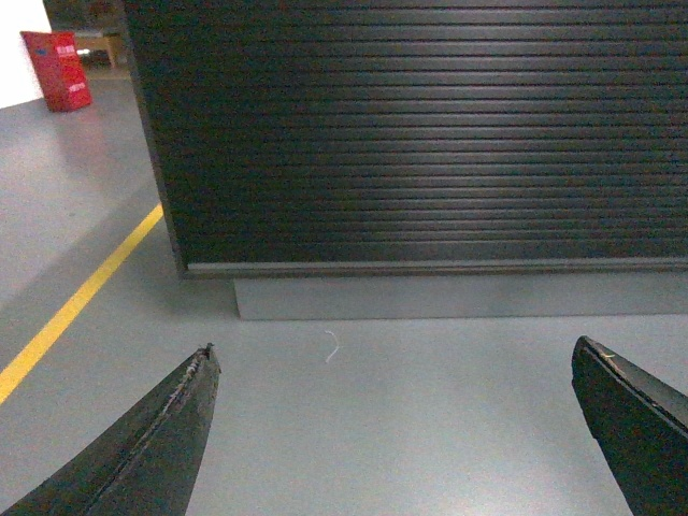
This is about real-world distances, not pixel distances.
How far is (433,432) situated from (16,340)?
93.2 cm

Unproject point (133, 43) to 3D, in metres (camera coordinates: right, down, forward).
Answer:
(-0.351, -0.357, 0.684)

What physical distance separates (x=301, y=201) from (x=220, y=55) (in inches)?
10.72

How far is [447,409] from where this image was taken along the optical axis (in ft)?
2.624

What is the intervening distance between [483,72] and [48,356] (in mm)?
1035

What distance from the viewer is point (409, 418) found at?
0.781 m

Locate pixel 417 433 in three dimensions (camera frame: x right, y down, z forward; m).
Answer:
(0.111, 0.292, 0.755)

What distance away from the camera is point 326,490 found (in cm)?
66.7

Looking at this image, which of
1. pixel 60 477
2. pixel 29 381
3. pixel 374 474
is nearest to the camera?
pixel 60 477

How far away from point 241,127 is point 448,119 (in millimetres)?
355

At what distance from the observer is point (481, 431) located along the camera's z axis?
0.758 meters

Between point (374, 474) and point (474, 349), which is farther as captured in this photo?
point (474, 349)

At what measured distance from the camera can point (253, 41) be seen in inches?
26.70

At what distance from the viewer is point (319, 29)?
67.3 cm

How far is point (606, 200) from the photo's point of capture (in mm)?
815

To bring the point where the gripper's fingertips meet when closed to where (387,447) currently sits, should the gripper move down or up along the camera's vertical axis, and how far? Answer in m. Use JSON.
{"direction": "down", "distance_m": 0.284}

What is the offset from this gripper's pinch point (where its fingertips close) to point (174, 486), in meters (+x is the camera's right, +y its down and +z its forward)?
(-0.043, 0.019, -0.019)

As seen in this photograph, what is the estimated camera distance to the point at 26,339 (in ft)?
3.185

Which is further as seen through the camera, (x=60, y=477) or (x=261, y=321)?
(x=261, y=321)

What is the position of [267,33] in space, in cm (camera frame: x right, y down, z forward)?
(-13.6, -36.5, 67.2)

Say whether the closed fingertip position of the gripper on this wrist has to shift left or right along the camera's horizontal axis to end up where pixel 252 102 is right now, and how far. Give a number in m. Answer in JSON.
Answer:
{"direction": "left", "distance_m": 0.179}

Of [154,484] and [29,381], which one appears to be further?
[29,381]

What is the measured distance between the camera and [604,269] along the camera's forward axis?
0.890 m

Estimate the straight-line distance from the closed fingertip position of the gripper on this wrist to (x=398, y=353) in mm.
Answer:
847

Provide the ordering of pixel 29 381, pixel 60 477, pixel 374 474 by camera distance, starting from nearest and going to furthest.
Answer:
pixel 60 477 → pixel 374 474 → pixel 29 381

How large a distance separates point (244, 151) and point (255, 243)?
0.183m

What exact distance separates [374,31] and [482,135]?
25.0 cm
